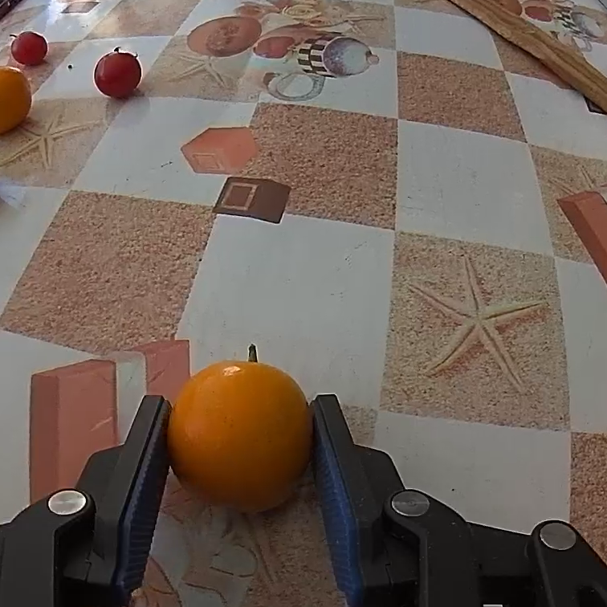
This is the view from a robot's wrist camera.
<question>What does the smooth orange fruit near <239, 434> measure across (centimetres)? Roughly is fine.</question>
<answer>3</answer>
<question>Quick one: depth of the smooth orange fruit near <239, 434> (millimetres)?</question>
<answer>97</answer>
